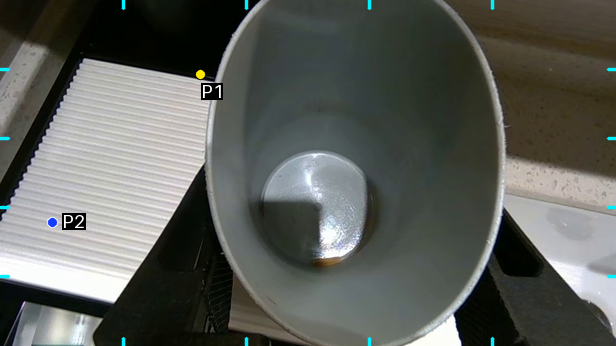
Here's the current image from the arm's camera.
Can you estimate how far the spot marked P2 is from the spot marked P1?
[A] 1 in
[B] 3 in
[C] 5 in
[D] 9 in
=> [C] 5 in
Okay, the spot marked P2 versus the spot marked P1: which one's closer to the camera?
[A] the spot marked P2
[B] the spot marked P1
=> [A] the spot marked P2
